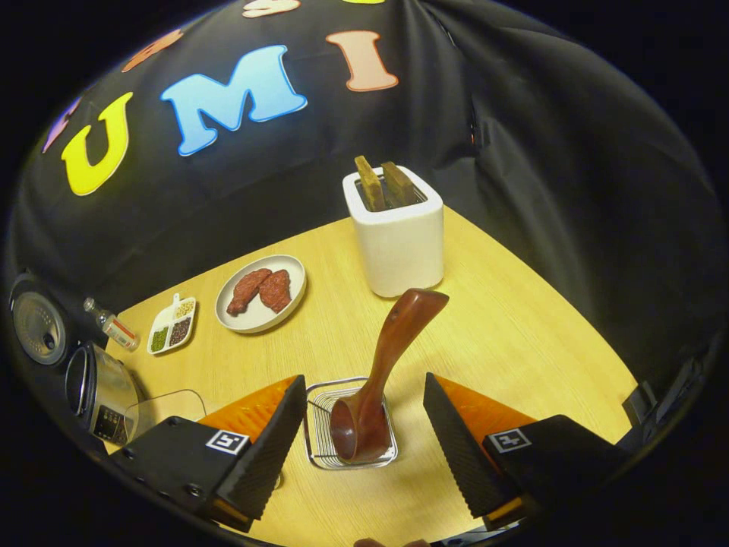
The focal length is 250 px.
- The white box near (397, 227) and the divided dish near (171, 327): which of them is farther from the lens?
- I think the divided dish.
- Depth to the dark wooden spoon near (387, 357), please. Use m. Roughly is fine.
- Looks like 0.16 m.
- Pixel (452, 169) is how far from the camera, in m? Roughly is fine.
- About 0.73 m.
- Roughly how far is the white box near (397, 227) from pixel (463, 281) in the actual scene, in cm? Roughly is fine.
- It's about 17 cm.
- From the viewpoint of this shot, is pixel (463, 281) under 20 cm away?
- no
